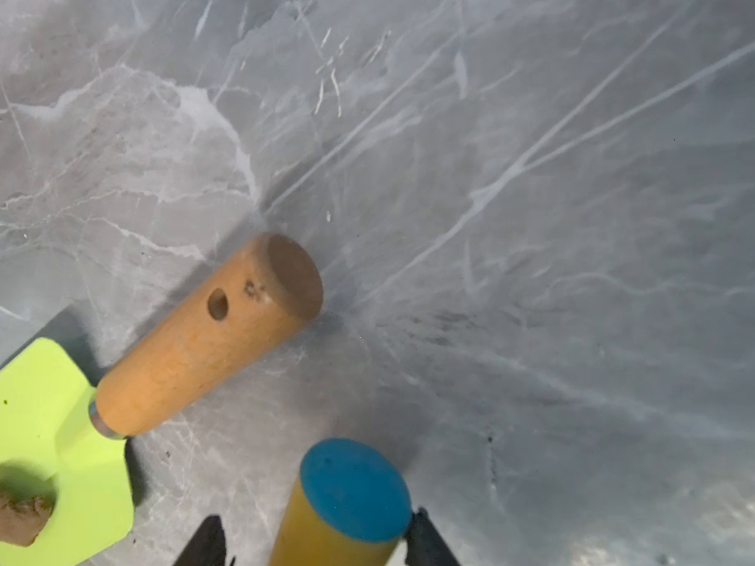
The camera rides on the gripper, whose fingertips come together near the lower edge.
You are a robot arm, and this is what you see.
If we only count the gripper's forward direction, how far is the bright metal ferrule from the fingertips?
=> 36 millimeters
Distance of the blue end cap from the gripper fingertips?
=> 18 millimeters
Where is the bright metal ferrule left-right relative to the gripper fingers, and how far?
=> 67 millimeters to the left
